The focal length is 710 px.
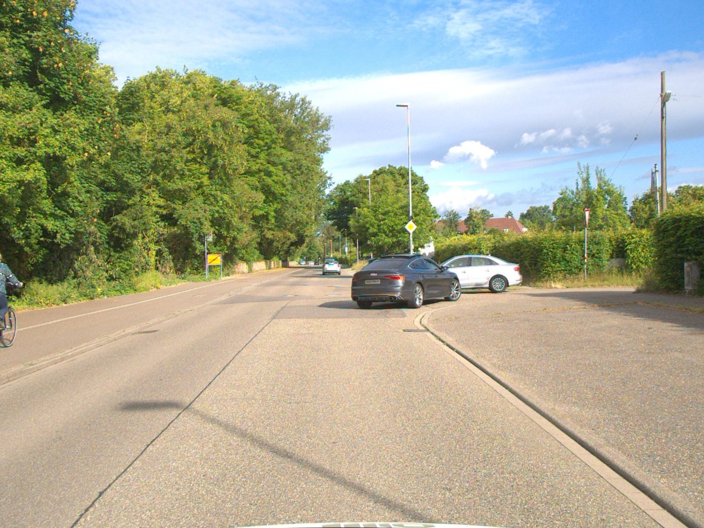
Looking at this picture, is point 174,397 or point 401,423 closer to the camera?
point 401,423

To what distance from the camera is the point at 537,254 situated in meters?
30.8

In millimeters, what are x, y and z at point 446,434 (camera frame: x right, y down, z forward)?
(836, 1438, 6328)

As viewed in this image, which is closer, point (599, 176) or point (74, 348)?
point (74, 348)

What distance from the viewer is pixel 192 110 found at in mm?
53062

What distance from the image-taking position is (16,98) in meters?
20.7

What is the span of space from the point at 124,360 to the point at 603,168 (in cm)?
3352

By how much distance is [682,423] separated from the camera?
6293 mm

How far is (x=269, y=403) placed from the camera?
7.57 metres

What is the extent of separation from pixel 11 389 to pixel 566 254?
2380 centimetres

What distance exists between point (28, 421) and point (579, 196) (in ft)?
120

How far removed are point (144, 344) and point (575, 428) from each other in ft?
32.0

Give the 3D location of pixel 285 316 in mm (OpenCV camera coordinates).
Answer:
(-1683, 1266, 17981)

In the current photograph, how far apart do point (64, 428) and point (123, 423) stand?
557 mm

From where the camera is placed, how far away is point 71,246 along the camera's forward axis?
87.9ft

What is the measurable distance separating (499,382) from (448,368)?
3.61 feet

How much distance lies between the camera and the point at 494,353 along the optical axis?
11.0 metres

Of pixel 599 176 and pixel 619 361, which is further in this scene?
pixel 599 176

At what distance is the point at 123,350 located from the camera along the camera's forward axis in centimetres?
1332

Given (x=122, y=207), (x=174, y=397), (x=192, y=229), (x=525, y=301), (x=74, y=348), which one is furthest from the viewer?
(x=192, y=229)

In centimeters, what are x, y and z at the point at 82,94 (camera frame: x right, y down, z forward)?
(-940, -562, 2456)

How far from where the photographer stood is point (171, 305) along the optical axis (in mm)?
25440

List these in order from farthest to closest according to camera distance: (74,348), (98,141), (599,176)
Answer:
(599,176) → (98,141) → (74,348)
